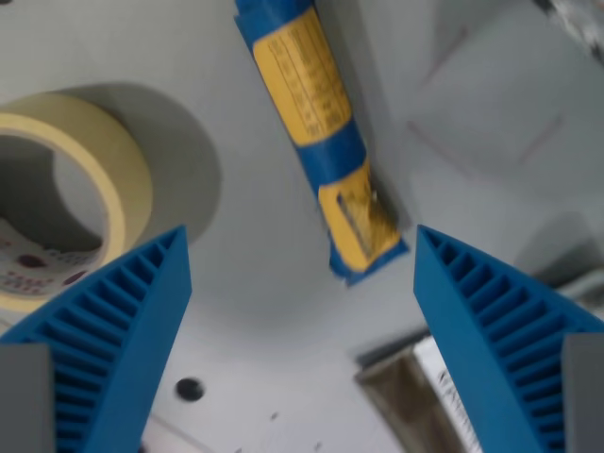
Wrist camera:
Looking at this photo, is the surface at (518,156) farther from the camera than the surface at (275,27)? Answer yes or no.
yes
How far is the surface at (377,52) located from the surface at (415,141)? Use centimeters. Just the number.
4.8
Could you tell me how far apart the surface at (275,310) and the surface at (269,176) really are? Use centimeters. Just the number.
8.1
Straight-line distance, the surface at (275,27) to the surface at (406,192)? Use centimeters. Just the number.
11.2
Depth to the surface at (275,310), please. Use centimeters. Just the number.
33.2
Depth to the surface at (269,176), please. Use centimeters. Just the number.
30.1
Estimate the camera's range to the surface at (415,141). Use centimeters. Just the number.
29.3
